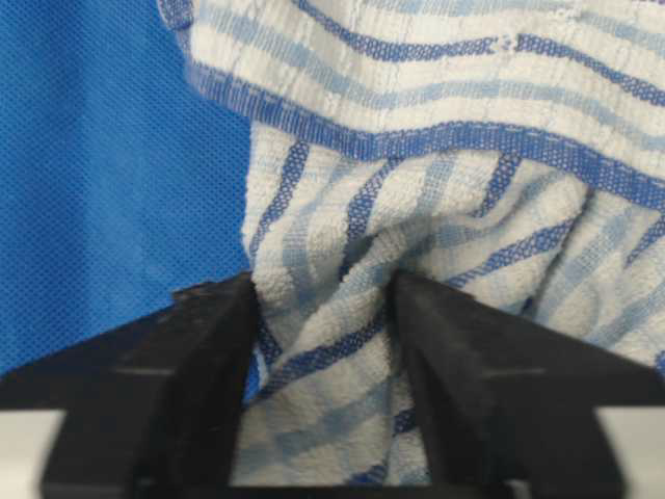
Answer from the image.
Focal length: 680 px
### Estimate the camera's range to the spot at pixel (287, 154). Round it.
0.16 m

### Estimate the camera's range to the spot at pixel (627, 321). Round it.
0.16 m

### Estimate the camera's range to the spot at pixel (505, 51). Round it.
0.15 m

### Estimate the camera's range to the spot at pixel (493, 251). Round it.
0.16 m

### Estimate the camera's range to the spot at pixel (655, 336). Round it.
0.16 m

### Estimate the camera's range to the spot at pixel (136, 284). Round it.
0.17 m

